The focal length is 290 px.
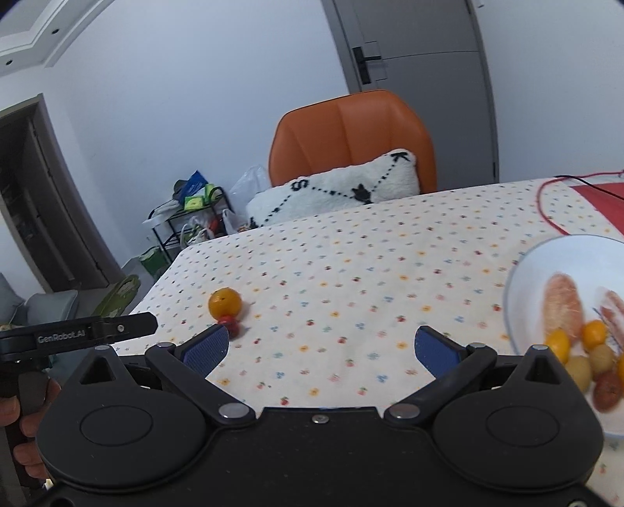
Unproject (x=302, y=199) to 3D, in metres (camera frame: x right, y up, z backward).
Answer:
(-0.049, 0.152, -0.748)

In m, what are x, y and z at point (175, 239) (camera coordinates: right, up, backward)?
(-1.138, 0.143, -2.086)

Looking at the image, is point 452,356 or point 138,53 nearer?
point 452,356

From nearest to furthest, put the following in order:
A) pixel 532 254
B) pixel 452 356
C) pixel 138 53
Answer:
pixel 452 356 → pixel 532 254 → pixel 138 53

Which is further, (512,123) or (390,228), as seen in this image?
(512,123)

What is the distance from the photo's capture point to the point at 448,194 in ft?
1.400

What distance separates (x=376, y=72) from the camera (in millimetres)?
1426

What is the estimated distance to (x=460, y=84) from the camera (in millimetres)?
1379

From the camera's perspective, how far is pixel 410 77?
55.62 inches

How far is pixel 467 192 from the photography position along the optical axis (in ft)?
1.372

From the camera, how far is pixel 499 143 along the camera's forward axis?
4.938ft

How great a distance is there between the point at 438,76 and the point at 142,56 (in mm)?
2009

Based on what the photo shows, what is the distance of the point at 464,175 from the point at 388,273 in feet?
5.719

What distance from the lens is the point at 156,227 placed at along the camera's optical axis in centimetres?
201.9

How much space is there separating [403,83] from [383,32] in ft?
1.122

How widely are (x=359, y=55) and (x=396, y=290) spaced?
1.630 metres

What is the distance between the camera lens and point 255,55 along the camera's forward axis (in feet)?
4.712

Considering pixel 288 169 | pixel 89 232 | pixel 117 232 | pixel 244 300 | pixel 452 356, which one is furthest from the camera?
pixel 117 232

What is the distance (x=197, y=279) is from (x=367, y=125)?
66.0 cm

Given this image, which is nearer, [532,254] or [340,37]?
[532,254]

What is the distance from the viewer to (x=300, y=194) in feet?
2.464

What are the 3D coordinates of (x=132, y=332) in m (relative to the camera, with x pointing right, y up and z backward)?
(-0.144, -0.057, -0.184)

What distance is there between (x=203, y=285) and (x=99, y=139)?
2.436 meters
